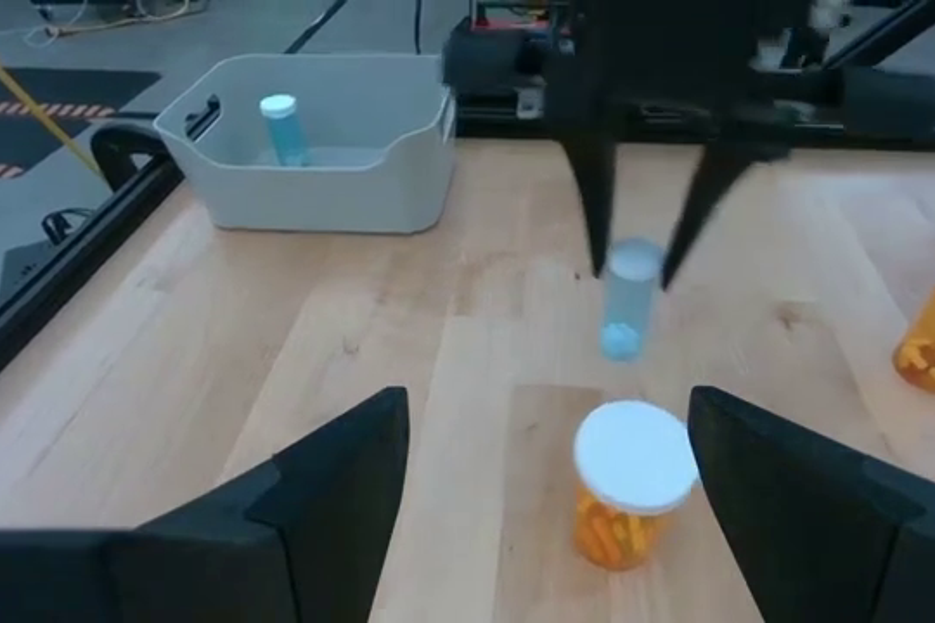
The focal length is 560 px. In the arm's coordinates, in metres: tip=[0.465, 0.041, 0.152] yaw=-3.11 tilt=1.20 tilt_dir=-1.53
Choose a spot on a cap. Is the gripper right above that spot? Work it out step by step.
Cap: pixel (638, 260)
Going straight down, the gripper lands: below the picture
Error right in the picture ≈ 0.049 m
Error up in the picture ≈ 0.138 m
Picture right, in the arm's axes = (cos(yaw), sin(yaw)) = (cos(-3.11), sin(-3.11)) = (-1.000, -0.032)
Picture up, in the arm's axes = (-sin(yaw), cos(yaw)) = (0.032, -1.000)
Move = error right × picture right + error up × picture up = 0.049 × (-1.000, -0.032) + 0.138 × (0.032, -1.000) = (-0.045, -0.140) m
New position = tip + move = (0.465, 0.041) + (-0.045, -0.140) = (0.420, -0.099) m
Distance to move = √((-0.045)² + (-0.140)²) = 0.147 m
Lined up (within 0.02 m)? 0.147 ≥ 0.02, so no
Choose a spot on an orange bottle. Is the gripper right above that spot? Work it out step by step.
Orange bottle: pixel (631, 494)
Going straight down, the gripper lands: below the picture
Error right in the picture ≈ 0.032 m
Error up in the picture ≈ 0.035 m
Picture right, in the arm's axes = (cos(yaw), sin(yaw)) = (cos(-3.11), sin(-3.11)) = (-1.000, -0.032)
Picture up, in the arm's axes = (-sin(yaw), cos(yaw)) = (0.032, -1.000)
Move = error right × picture right + error up × picture up = 0.032 × (-1.000, -0.032) + 0.035 × (0.032, -1.000) = (-0.031, -0.036) m
New position = tip + move = (0.465, 0.041) + (-0.031, -0.036) = (0.434, 0.005) m
Distance to move = √((-0.031)² + (-0.036)²) = 0.048 m
Lined up (within 0.02 m)? 0.048 ≥ 0.02, so no
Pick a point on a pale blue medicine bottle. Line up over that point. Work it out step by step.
Pale blue medicine bottle: pixel (629, 298)
Going straight down, the gripper lands: below the picture
Error right in the picture ≈ 0.047 m
Error up in the picture ≈ 0.132 m
Picture right, in the arm's axes = (cos(yaw), sin(yaw)) = (cos(-3.11), sin(-3.11)) = (-1.000, -0.032)
Picture up, in the arm's axes = (-sin(yaw), cos(yaw)) = (0.032, -1.000)
Move = error right × picture right + error up × picture up = 0.047 × (-1.000, -0.032) + 0.132 × (0.032, -1.000) = (-0.043, -0.134) m
New position = tip + move = (0.465, 0.041) + (-0.043, -0.134) = (0.422, -0.093) m
Distance to move = √((-0.043)² + (-0.134)²) = 0.141 m
Lined up to begin with (within 0.02 m)? 0.141 ≥ 0.02, so no
